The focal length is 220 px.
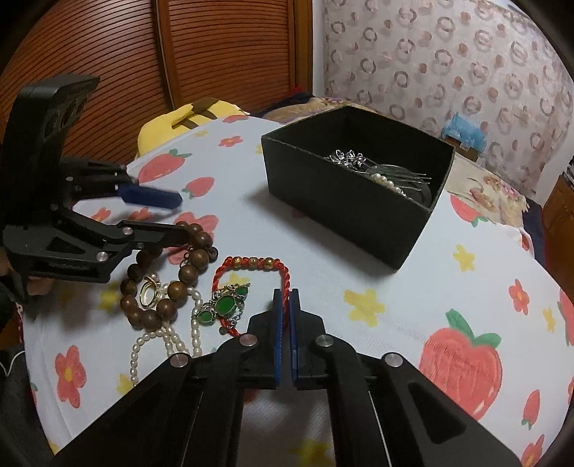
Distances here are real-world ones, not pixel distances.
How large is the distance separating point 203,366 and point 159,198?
6.06 inches

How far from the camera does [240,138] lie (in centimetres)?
28.5

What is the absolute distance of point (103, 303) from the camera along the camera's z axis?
129mm

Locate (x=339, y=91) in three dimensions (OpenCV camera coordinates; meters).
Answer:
(0.522, -1.472, 1.747)

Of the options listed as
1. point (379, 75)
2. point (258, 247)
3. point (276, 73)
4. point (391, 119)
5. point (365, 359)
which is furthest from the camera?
point (379, 75)

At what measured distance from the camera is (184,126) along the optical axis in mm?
541

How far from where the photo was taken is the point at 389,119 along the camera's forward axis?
18.3cm

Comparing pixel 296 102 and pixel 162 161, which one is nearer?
pixel 162 161

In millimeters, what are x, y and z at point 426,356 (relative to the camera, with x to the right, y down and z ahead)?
(84, 68, 99)

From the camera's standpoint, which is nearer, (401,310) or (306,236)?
(401,310)

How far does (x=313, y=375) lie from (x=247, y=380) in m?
0.023

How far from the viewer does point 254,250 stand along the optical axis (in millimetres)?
157

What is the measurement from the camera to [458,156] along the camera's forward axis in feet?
2.708

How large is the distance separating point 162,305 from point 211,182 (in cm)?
14.3

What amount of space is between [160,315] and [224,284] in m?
0.048

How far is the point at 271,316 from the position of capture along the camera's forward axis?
9.7 centimetres

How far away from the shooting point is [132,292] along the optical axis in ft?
0.422
